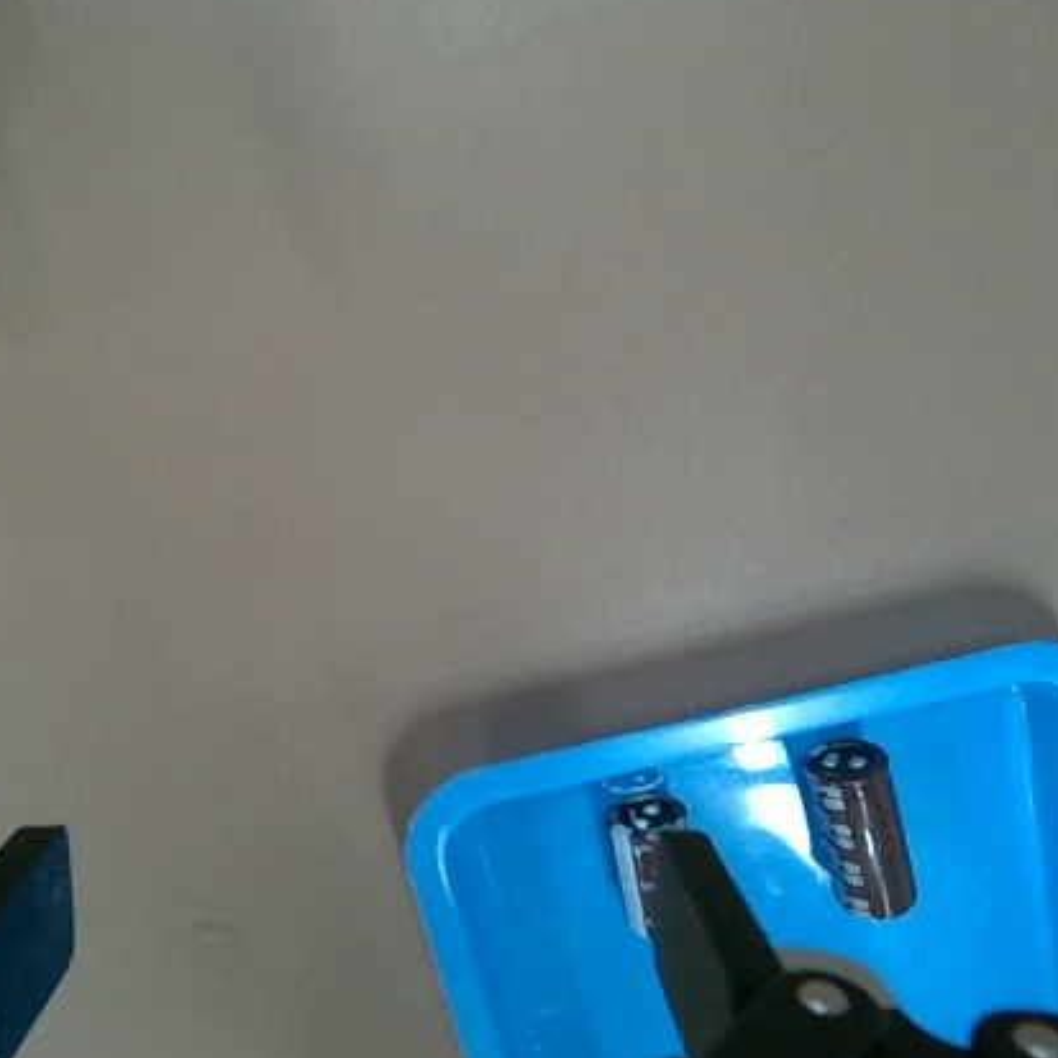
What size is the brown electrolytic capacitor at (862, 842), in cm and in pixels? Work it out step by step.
Physical size ≈ 6.6 cm
Edge pixels: (840, 742), (880, 917)
Size in pixels = √((880 − 840)² + (917 − 742)²) = 180 px
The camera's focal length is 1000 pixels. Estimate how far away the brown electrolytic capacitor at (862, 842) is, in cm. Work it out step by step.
Depth = focal length × physical size / size in pixels = 1000 × 6.6 / 180 = 36.7 cm
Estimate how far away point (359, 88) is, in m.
0.330
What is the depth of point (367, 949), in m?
0.410
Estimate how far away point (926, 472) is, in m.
0.357
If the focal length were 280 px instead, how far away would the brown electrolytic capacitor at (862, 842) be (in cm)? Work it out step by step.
Depth = focal length × physical size / size in pixels = 280 × 6.6 / 180 = 10.3 cm
